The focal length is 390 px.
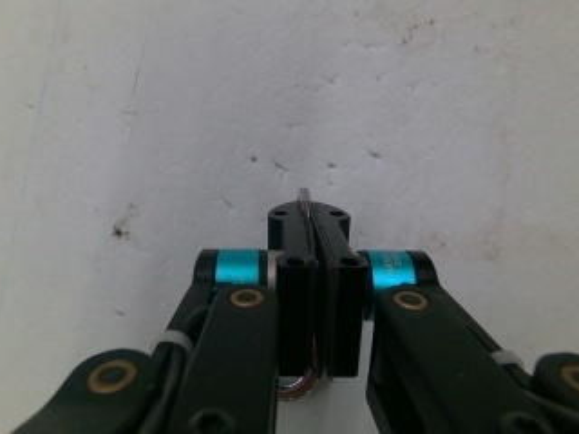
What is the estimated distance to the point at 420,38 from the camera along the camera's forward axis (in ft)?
0.419

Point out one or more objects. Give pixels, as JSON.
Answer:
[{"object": "thin metal ring", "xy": [301, 384]}]

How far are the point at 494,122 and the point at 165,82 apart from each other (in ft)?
0.353

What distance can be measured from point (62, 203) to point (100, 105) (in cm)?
3.7

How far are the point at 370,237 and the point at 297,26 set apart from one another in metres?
0.074

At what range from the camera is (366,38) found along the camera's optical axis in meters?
0.129

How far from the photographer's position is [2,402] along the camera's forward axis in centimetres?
12.7

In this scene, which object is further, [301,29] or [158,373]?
[301,29]

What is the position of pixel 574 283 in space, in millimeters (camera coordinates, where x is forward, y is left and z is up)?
(119, -83, -19)

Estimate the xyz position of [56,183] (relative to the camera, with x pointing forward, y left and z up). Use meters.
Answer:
(0.132, 0.081, 0.012)

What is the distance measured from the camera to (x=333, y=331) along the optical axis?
0.081 meters

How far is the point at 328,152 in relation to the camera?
0.416ft

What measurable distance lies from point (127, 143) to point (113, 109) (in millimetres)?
14

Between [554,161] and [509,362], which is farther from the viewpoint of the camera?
[554,161]

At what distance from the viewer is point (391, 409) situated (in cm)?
7.2

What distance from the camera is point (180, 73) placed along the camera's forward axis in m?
0.132

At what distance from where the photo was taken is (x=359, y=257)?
81 millimetres
